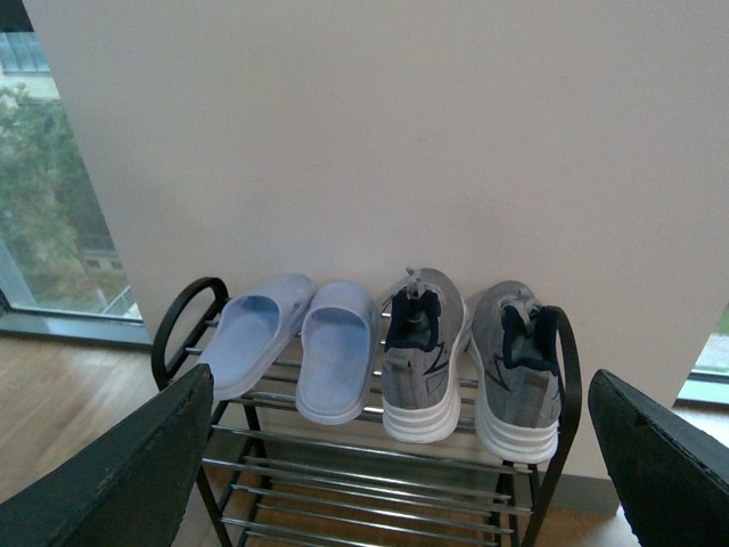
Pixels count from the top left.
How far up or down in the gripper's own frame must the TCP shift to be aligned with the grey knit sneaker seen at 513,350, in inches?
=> 9 in down.
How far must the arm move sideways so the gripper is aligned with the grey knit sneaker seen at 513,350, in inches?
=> 5 in to the right.
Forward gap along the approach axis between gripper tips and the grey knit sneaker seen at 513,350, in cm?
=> 28 cm.
